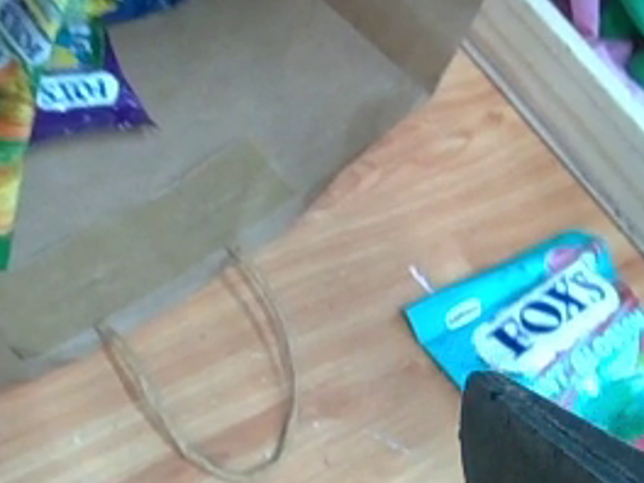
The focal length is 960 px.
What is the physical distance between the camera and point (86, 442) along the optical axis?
0.378 metres

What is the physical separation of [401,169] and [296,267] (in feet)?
0.317

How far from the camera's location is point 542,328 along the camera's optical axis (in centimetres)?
49.3

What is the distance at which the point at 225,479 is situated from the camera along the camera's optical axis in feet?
1.311

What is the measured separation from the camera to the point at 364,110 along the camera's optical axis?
1.502ft

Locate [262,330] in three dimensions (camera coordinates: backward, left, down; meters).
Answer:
(-0.441, 0.028, 0.041)

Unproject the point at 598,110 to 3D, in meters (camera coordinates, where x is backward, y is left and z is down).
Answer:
(-0.558, -0.152, -0.072)

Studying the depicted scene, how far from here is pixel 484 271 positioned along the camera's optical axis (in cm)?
51.5

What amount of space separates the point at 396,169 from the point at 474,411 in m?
0.386

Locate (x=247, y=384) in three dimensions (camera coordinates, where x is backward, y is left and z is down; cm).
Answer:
(-42.5, 3.4, 6.4)

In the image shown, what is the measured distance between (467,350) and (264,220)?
0.119 metres

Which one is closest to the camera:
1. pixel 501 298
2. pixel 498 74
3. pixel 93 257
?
pixel 93 257

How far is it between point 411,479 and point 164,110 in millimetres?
209

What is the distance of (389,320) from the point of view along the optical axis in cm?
47.7

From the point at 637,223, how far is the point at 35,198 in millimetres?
347

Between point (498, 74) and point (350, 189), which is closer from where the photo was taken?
point (350, 189)

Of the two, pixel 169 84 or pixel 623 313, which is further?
pixel 623 313

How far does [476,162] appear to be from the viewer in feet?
1.826

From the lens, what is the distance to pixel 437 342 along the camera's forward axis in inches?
18.83

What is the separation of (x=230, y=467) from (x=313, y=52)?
0.669 feet

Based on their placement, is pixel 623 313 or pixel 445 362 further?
pixel 623 313

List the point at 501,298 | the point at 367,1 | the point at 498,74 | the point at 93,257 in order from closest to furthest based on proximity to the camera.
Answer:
the point at 93,257 < the point at 367,1 < the point at 501,298 < the point at 498,74

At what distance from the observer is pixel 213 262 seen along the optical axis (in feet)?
1.451
